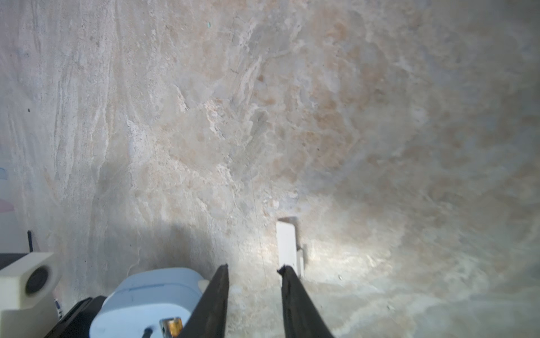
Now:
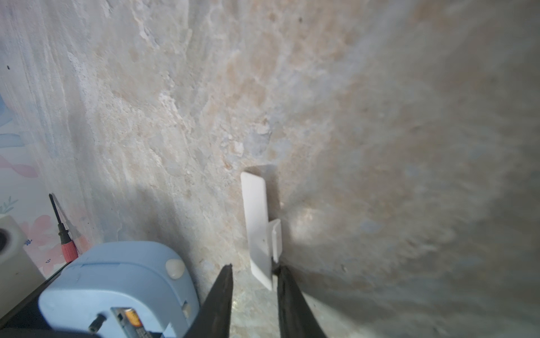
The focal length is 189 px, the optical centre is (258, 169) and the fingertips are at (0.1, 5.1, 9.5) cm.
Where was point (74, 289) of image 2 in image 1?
[130, 306]
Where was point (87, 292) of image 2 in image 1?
[142, 307]
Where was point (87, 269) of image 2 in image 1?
[136, 291]
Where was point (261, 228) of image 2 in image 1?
[292, 256]
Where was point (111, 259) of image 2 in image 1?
[157, 282]
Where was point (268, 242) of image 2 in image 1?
[297, 265]
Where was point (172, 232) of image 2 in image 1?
[203, 263]
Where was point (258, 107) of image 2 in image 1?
[291, 183]
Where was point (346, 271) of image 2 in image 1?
[341, 279]
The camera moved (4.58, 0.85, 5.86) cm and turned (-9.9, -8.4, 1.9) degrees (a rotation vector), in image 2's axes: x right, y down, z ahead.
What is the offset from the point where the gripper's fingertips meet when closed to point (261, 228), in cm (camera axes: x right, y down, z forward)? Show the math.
In image 1: (292, 256)
Lens distortion: small
Corrected for the turn = (292, 256) rotated by (9.9, 8.4, -1.9) degrees = (321, 220)
Disparity in x = 321 - 261 = 60 px
Pixels from centre = 321 - 258 = 63 px
Depth = (focal length · move right - pixels from centre · move ahead) / disparity = (189 · 4.58 - 63 · 5.86) / 60 = (865.62 - 369.18) / 60 = 496.44 / 60 = 8.3 cm
Right of the camera ≈ 0.2 cm
Down from the camera ≈ 2.4 cm
From the fingertips = (right, down, depth) - fingertips = (0.2, 2.4, 8.3) - (0.1, 5.1, 9.5) = (0.1, -2.7, -1.2) cm
Between the fingers? no
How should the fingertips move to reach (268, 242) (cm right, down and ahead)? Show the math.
In image 1: (297, 265)
Lens distortion: small
Corrected for the turn = (297, 265) rotated by (9.9, 8.4, -1.9) degrees = (326, 228)
Disparity in x = 326 - 268 = 58 px
Pixels from centre = 326 - 258 = 68 px
Depth = (focal length · move right - pixels from centre · move ahead) / disparity = (189 · 4.58 - 68 · 5.86) / 58 = (865.62 - 398.48) / 58 = 467.14 / 58 = 8.1 cm
Right of the camera ≈ 0.4 cm
Down from the camera ≈ 2.9 cm
From the fingertips = (right, down, depth) - fingertips = (0.4, 2.9, 8.1) - (0.1, 5.1, 9.5) = (0.3, -2.2, -1.4) cm
Between the fingers? no
